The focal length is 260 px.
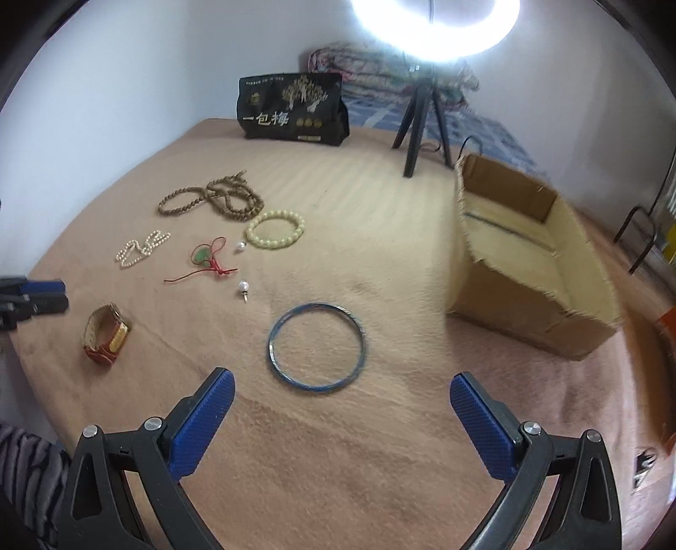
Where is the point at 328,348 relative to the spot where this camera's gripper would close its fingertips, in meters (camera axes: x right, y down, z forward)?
(-0.009, 0.002, 0.053)

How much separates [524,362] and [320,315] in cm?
17.7

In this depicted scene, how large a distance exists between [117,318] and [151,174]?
1.276ft

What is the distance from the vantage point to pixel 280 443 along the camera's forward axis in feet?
0.46

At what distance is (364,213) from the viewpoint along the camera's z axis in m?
0.29

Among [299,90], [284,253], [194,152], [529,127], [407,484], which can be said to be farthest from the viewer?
[529,127]

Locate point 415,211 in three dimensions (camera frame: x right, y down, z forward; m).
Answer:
(0.091, -0.100, 0.295)

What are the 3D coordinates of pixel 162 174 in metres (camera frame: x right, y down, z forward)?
(-0.343, -0.231, 0.375)

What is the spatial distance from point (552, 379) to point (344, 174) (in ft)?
1.19

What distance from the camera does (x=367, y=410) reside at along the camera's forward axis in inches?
6.08

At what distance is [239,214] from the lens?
0.27 meters

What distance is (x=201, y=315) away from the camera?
0.634ft

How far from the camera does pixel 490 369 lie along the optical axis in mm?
171

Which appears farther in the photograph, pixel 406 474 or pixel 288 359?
pixel 288 359

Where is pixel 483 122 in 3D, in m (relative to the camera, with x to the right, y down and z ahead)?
(0.738, -0.882, 0.964)

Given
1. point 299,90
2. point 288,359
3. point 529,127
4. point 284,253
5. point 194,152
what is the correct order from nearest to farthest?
1. point 288,359
2. point 284,253
3. point 299,90
4. point 194,152
5. point 529,127

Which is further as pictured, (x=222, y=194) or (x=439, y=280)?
(x=222, y=194)

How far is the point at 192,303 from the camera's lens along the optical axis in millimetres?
200

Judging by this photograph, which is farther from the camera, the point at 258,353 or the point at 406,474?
the point at 258,353

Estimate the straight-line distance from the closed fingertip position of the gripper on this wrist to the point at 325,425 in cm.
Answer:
5.0

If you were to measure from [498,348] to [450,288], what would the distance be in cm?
6.6

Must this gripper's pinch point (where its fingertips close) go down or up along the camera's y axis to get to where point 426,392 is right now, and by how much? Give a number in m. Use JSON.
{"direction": "down", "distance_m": 0.031}

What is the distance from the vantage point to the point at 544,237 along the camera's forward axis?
0.28 metres

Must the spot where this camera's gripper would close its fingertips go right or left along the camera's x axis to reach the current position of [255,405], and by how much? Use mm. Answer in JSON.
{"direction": "left", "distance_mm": 57}

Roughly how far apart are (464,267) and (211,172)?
1.334 feet

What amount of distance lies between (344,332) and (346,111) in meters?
0.43

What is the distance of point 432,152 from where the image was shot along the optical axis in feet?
1.48
